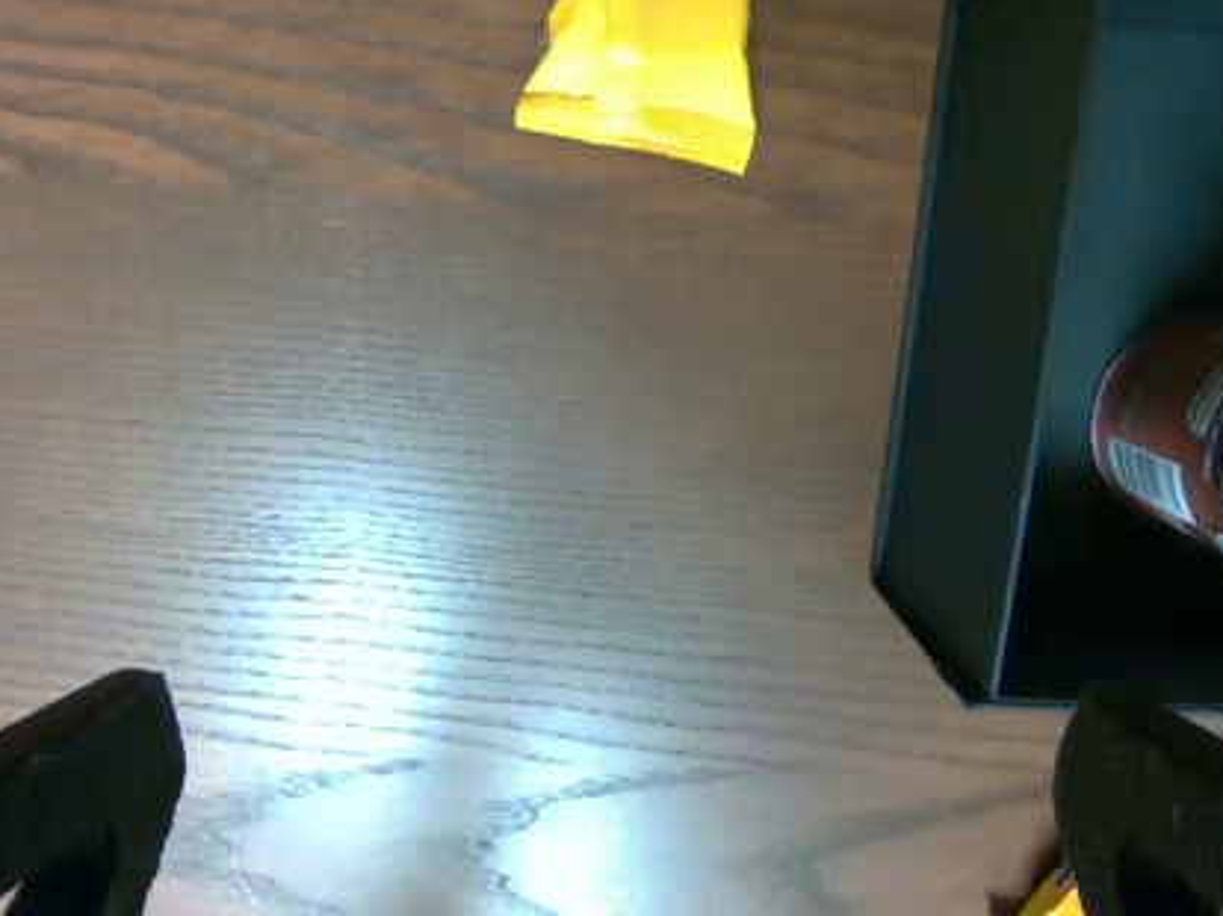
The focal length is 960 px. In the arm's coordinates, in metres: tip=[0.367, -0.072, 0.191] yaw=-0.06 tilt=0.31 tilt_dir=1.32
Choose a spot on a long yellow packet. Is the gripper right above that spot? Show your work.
Long yellow packet: pixel (642, 78)
Where the gripper would land: (569, 395)
Offset right in the image ~ 0.019 m
Offset up in the image ~ 0.089 m
Image right, in the arm's axes = (cos(yaw), sin(yaw)) = (cos(-0.06), sin(-0.06)) = (0.998, -0.060)
Image up, in the arm's axes = (-sin(yaw), cos(yaw)) = (0.060, 0.998)
Move = offset right * image right + offset up * image up = 0.019 * (0.998, -0.060) + 0.089 * (0.060, 0.998) = (0.024, 0.088) m
Goal = tip + move = (0.367, -0.072) + (0.024, 0.088) = (0.391, 0.016) m
Length of the move = sqrt(0.024**2 + 0.088**2) = 0.091 m
Lined up (within 0.02 m)? 0.091 >= 0.02, so no
